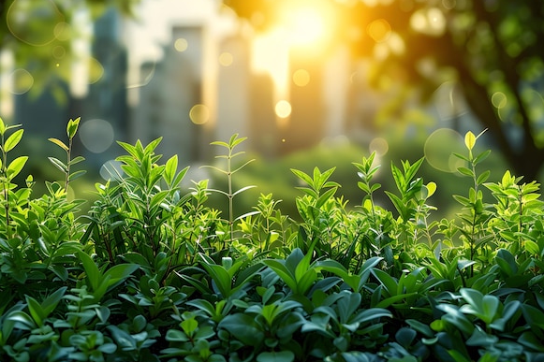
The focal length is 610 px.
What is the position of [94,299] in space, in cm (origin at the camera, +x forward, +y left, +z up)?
(119, 35, -23)

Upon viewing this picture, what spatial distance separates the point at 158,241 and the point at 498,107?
1281 cm

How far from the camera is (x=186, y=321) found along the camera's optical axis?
1116 millimetres

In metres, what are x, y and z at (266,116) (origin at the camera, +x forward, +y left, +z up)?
(38.88, 0.36, 4.10)

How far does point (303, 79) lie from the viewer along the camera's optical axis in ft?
117

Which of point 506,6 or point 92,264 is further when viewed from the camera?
point 506,6

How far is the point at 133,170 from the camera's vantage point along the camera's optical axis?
140cm

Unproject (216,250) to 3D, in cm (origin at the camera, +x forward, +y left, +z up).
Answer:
(146, 13, -17)

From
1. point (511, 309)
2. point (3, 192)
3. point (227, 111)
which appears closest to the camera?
point (511, 309)

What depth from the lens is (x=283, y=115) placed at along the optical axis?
34.6 m

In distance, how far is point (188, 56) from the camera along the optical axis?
4090 cm

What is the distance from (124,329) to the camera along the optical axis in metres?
1.18

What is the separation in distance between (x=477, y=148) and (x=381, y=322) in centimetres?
1887

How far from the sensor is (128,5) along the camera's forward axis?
39.2 ft

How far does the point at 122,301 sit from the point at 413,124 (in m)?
13.5

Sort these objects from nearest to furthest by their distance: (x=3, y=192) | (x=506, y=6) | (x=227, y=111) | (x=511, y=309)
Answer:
(x=511, y=309)
(x=3, y=192)
(x=506, y=6)
(x=227, y=111)

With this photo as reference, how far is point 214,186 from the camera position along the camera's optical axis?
1014 cm

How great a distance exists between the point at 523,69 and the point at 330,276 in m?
12.8

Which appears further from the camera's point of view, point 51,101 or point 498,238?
point 51,101

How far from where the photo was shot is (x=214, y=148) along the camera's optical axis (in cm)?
2888

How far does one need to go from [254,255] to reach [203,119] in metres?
33.1

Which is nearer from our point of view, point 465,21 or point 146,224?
point 146,224

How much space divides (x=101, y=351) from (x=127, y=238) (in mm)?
330
